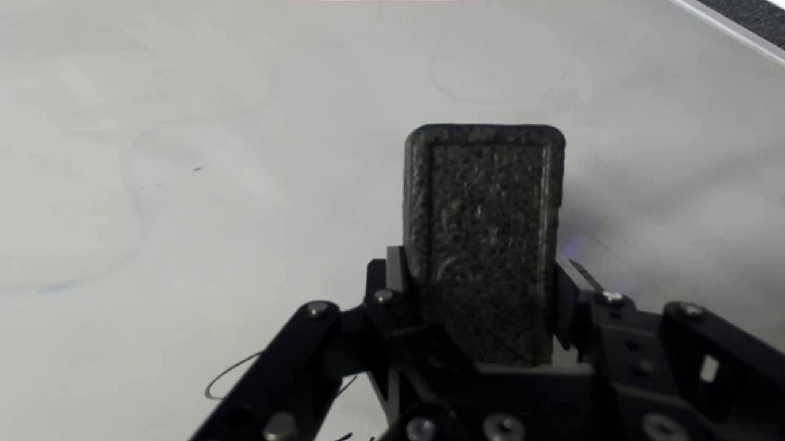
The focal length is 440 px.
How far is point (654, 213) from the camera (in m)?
0.278
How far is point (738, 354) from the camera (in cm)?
10.4
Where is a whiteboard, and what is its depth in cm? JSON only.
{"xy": [208, 120], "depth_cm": 24.9}
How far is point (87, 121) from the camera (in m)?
0.234
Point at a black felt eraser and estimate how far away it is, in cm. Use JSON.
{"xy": [483, 169], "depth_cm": 14.4}
